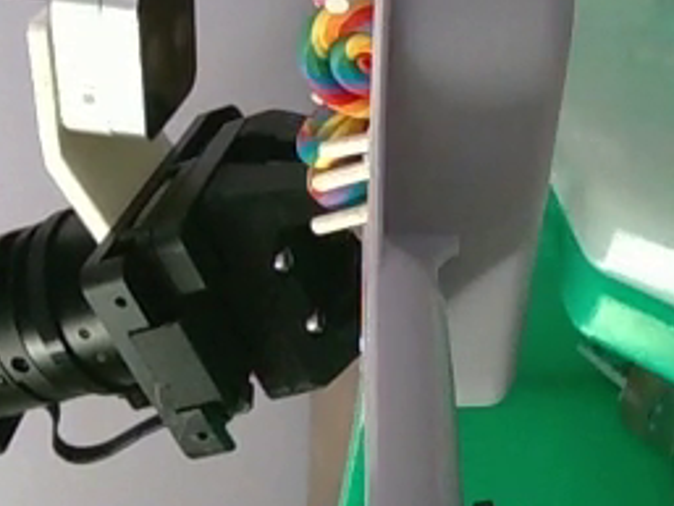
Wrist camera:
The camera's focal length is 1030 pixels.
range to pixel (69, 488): 33.9 inches.
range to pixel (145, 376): 10.9 inches.
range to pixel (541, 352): 10.9 inches.
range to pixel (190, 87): 11.4 inches.
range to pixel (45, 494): 33.7 inches.
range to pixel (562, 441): 10.3 inches.
